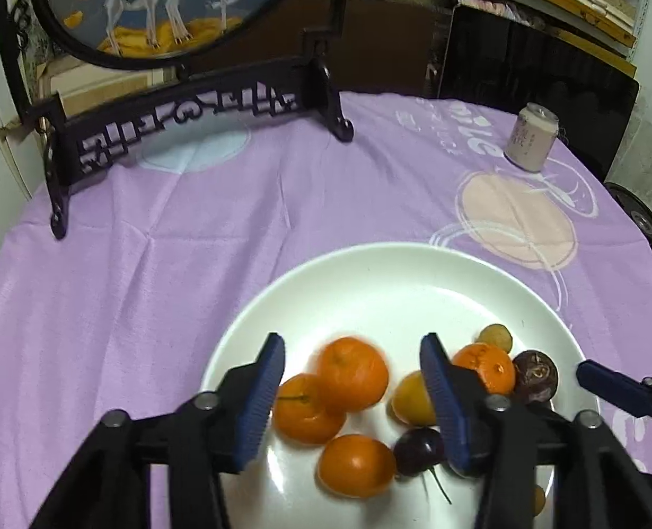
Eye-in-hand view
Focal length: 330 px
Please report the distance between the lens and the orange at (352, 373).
It's about 141mm away.
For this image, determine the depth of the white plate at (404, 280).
It's 234mm away.
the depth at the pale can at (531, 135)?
356mm, roughly.
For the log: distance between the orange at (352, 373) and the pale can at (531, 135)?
It's about 411mm.
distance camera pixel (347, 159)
That's 372mm.
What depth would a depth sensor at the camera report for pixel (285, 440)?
Roughly 168mm from the viewpoint.
